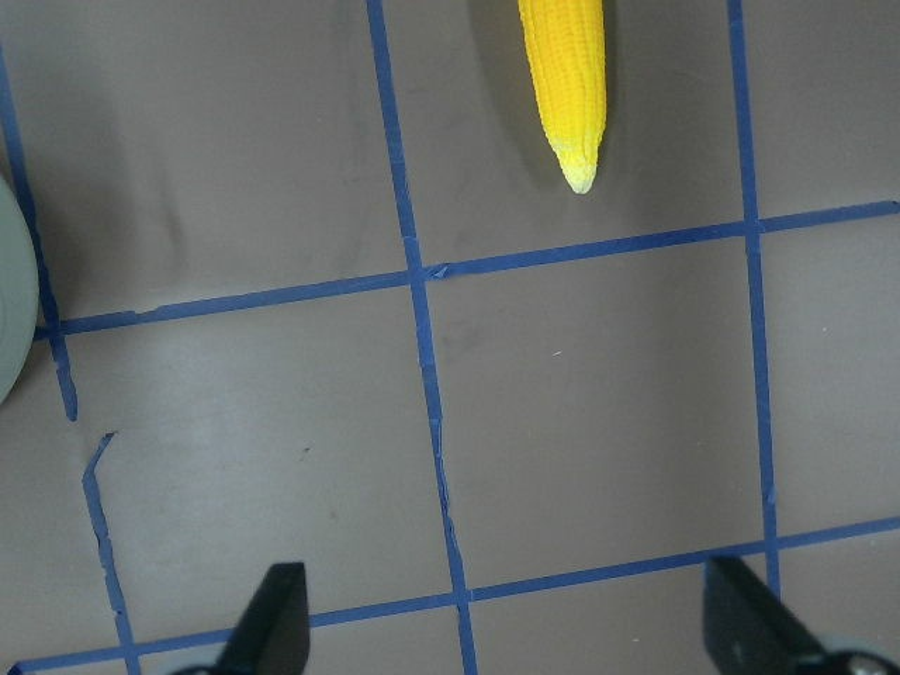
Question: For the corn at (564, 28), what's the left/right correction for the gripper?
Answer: From here, 52 millimeters to the right.

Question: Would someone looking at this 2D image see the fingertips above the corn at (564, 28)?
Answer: No.

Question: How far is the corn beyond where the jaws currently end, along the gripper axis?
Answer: It's 254 millimeters.

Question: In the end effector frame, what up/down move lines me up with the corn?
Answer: Target offset 218 millimeters up.

